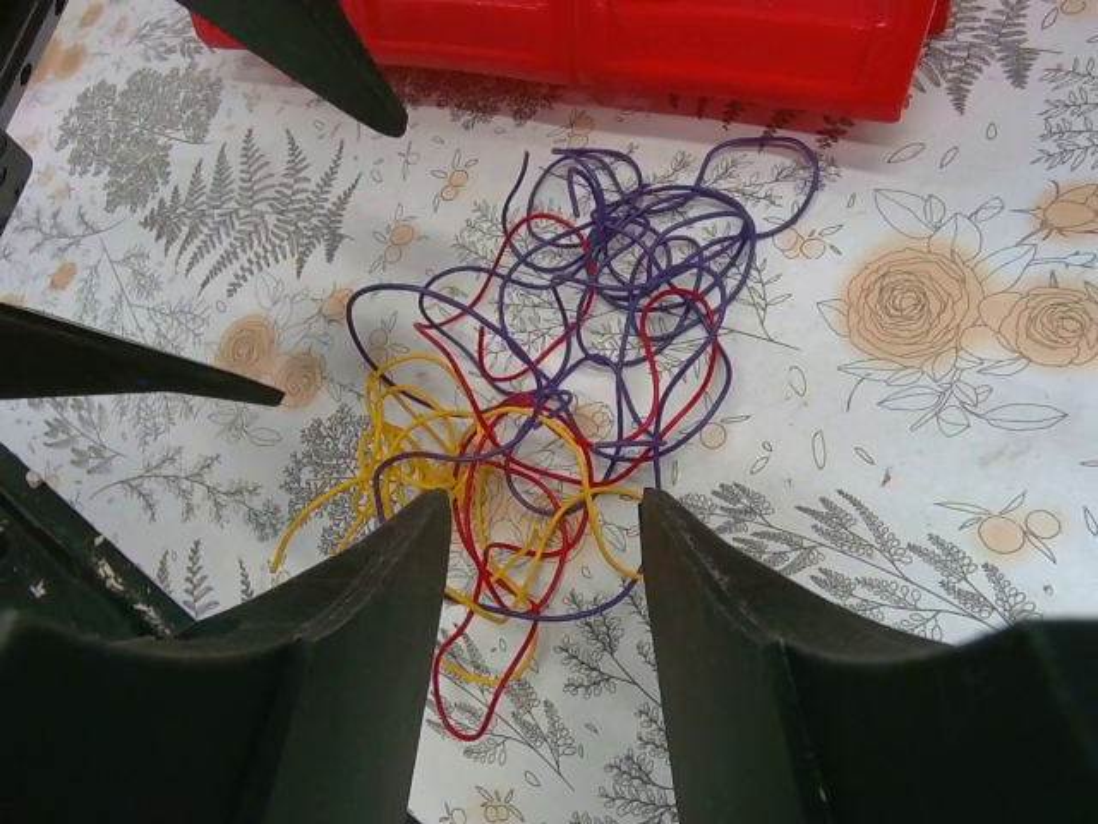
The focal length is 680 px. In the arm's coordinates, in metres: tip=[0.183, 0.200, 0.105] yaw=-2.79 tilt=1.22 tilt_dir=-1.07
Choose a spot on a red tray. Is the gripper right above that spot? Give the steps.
Red tray: pixel (820, 55)
Spot straight below the gripper: (648, 554)
Gap right in the picture ≈ 0.075 m
Gap up in the picture ≈ 0.149 m
Picture right, in the arm's axes = (cos(yaw), sin(yaw)) = (cos(-2.79), sin(-2.79)) = (-0.939, -0.344)
Picture up, in the arm's axes = (-sin(yaw), cos(yaw)) = (0.344, -0.939)
Move = gap right × picture right + gap up × picture up = 0.075 × (-0.939, -0.344) + 0.149 × (0.344, -0.939) = (-0.019, -0.166) m
Target = tip + move = (0.183, 0.200) + (-0.019, -0.166) = (0.164, 0.034) m
Length of the move = √((-0.019)² + (-0.166)²) = 0.167 m
Lined up (within 0.02 m)? 0.167 ≥ 0.02, so no
